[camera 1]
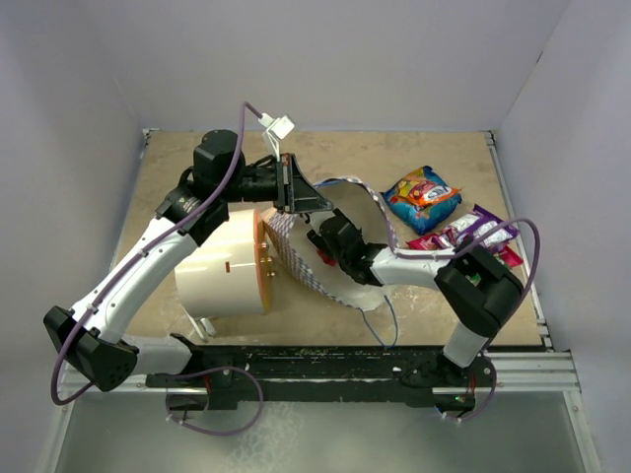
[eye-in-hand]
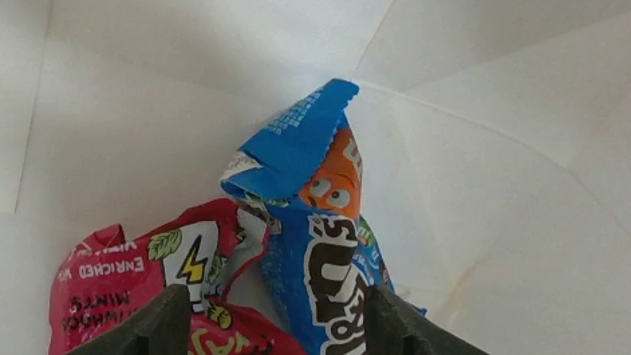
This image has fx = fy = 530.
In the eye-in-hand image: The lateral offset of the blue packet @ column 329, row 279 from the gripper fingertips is 1.8 cm right.
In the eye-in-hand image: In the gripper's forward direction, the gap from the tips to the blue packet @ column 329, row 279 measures 2.0 cm.
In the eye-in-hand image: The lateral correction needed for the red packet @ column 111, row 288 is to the left.
